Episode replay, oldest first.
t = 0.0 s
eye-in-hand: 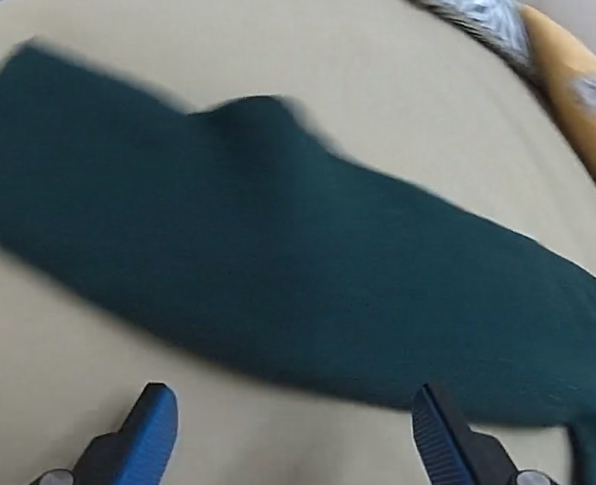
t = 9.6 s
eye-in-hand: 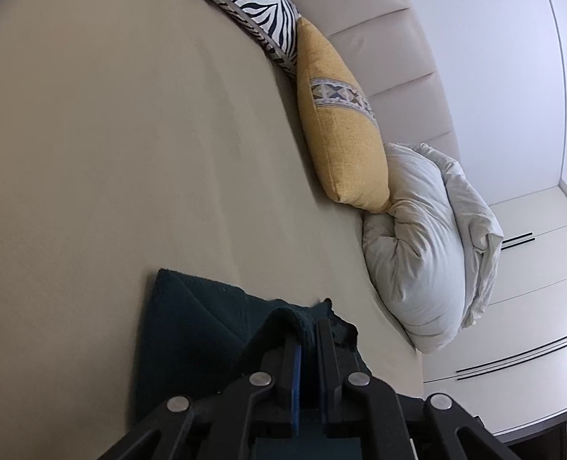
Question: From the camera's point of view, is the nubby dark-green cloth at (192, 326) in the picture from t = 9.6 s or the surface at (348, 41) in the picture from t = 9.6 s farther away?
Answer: The surface at (348, 41) in the picture from t = 9.6 s.

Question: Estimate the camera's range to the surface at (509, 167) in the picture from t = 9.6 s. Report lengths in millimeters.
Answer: ~1517 millimetres.

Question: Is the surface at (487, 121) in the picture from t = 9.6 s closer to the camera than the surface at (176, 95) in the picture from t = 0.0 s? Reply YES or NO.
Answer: NO.

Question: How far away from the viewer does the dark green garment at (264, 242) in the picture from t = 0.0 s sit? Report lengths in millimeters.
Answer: ~156 millimetres.

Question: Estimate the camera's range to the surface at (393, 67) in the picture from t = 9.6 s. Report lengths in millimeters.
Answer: ~1184 millimetres.

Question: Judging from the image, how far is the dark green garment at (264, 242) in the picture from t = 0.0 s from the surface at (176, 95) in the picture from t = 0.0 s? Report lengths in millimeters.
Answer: ~97 millimetres.

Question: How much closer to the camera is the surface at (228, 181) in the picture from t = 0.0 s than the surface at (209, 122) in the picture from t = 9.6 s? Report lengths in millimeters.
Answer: 63 millimetres.

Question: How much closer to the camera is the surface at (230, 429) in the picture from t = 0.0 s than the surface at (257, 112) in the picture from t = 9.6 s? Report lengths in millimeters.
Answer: 182 millimetres.

